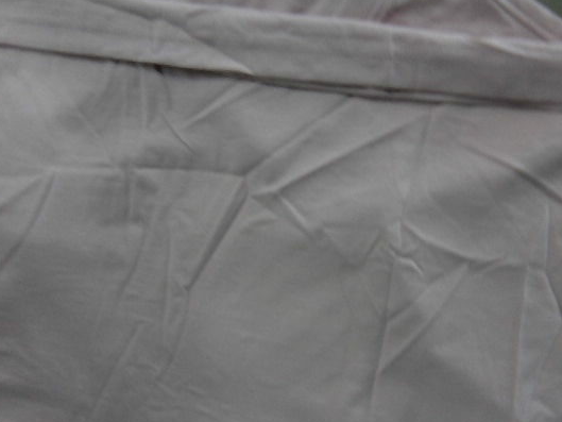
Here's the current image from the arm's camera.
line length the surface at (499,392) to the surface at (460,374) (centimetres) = 2
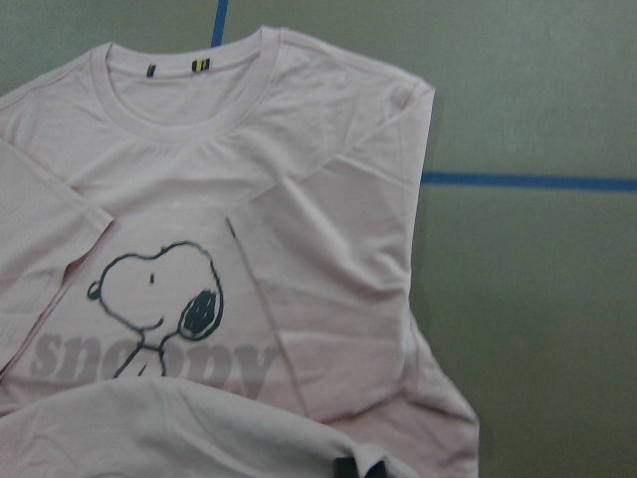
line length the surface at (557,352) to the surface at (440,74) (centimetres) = 23
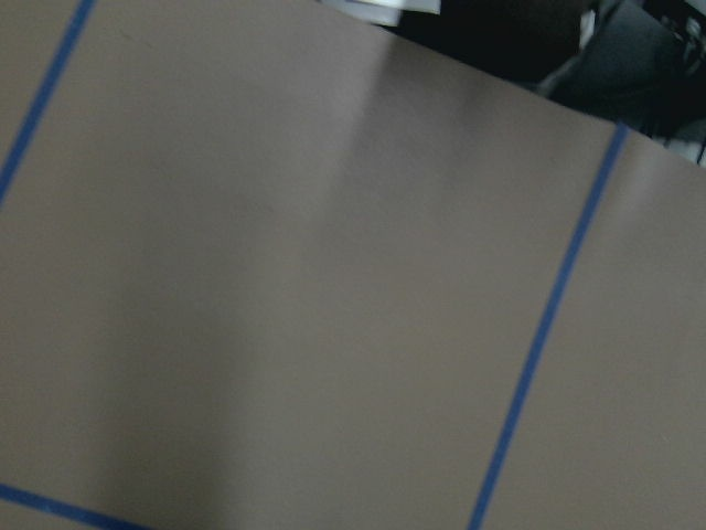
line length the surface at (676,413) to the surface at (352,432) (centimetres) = 26
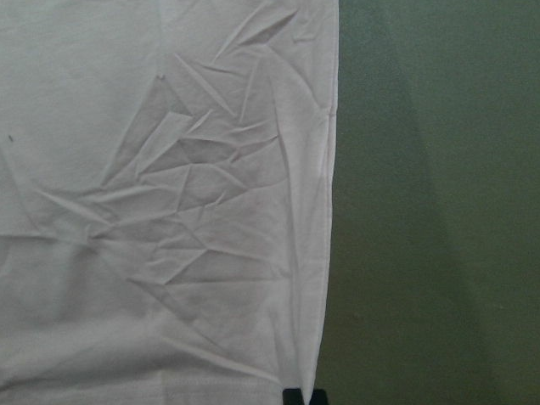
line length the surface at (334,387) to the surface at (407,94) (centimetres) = 17
